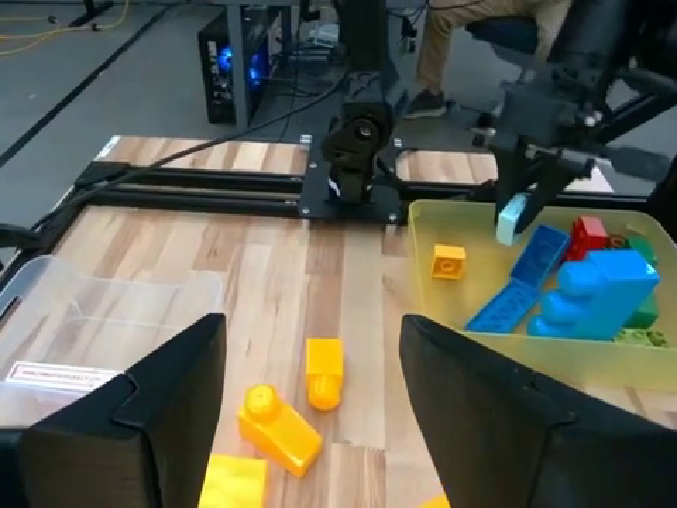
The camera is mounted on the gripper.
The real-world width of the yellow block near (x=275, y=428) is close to 4.1 centimeters.
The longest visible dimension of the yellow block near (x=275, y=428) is 7.0 centimeters.
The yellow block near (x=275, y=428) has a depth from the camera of 35.1 centimeters.
